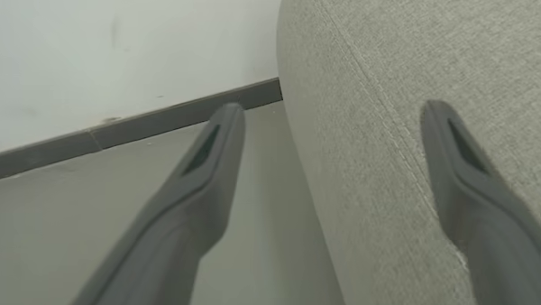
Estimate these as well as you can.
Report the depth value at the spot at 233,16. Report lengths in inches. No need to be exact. The camera is 25 in from the spot at 233,16.
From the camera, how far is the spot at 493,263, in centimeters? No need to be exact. I'd estimate 7 cm.
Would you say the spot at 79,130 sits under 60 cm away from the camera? nope
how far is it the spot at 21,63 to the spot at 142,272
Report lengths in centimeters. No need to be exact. Estimated: 68 cm.
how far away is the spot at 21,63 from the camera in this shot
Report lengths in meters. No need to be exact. Around 0.65 m.
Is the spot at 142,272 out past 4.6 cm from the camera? yep
